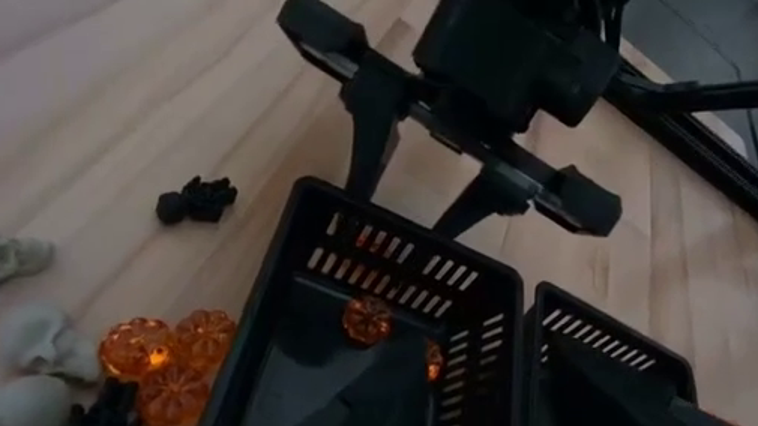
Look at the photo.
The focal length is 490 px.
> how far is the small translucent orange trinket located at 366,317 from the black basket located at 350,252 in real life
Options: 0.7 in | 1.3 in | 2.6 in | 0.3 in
1.3 in
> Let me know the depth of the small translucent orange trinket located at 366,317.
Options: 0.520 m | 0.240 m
0.240 m
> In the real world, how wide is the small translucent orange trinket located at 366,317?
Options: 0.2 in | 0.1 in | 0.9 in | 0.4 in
0.9 in
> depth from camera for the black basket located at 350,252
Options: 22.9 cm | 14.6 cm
22.9 cm
